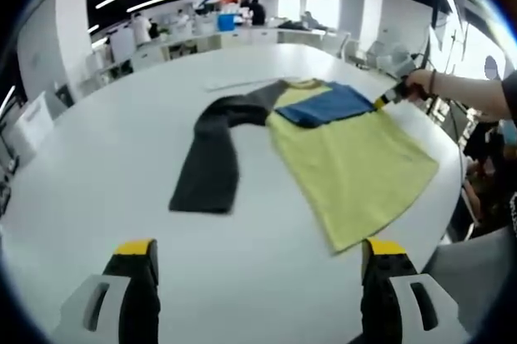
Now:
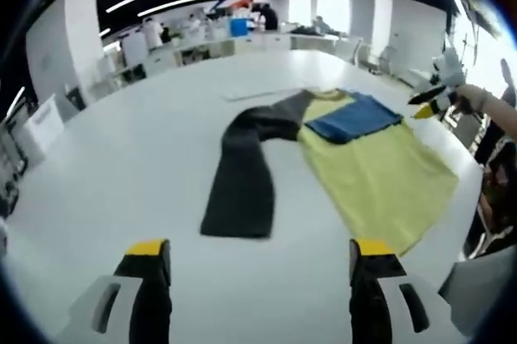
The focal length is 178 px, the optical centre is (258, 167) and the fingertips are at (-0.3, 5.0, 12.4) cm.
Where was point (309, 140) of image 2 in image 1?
[277, 124]
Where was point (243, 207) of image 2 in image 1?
[208, 185]
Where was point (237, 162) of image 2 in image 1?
[206, 145]
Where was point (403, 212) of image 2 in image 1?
[374, 194]
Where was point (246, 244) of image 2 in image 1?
[209, 219]
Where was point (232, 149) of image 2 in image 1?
[203, 134]
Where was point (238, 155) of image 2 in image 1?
[208, 139]
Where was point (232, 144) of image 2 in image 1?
[203, 129]
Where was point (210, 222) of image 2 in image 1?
[178, 199]
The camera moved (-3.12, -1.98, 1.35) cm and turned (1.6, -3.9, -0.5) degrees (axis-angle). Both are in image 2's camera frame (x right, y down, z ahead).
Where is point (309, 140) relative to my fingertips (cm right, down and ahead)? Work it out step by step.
Match in image 1: (277, 124)
Lens distortion: too large to triangulate
Estimated depth ~ 29.2 cm
Right of the camera ~ 8.7 cm
Down from the camera ~ -4.7 cm
From the fingertips = (right, down, depth) - fingertips = (8.7, -4.7, 29.2) - (-0.3, 5.0, 12.4) = (9.0, -9.7, 16.8) cm
Would the fingertips close on that exact spot? no
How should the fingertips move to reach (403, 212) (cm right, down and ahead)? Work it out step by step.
Match in image 1: (374, 194)
Lens distortion: too large to triangulate
Estimated depth ~ 19.1 cm
Right of the camera ~ 21.4 cm
Down from the camera ~ 6.7 cm
From the fingertips = (right, down, depth) - fingertips = (21.4, 6.7, 19.1) - (-0.3, 5.0, 12.4) = (21.7, 1.7, 6.7) cm
Would the fingertips close on that exact spot? no
